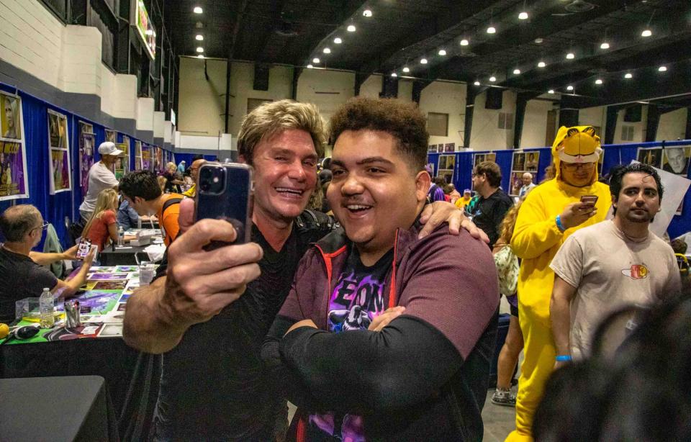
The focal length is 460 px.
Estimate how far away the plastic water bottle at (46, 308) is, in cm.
302.9
